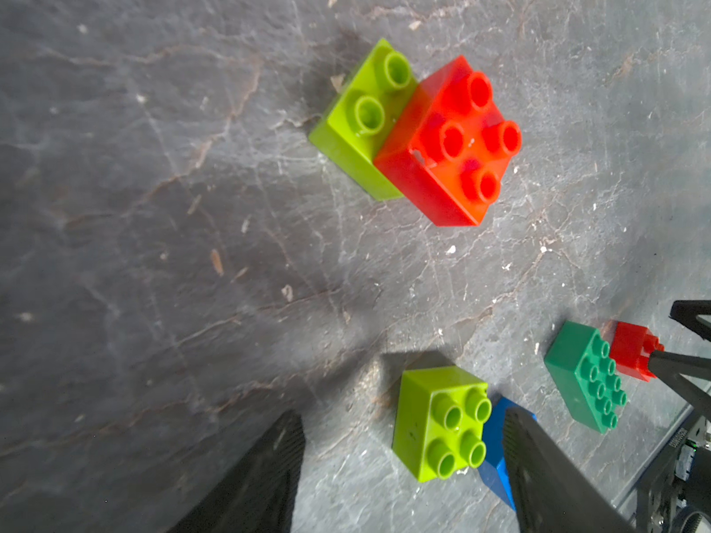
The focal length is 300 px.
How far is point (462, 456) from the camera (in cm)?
11.7
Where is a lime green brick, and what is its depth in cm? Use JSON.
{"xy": [443, 402], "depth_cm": 10.9}
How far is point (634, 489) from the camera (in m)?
0.28
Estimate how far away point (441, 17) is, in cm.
12.2
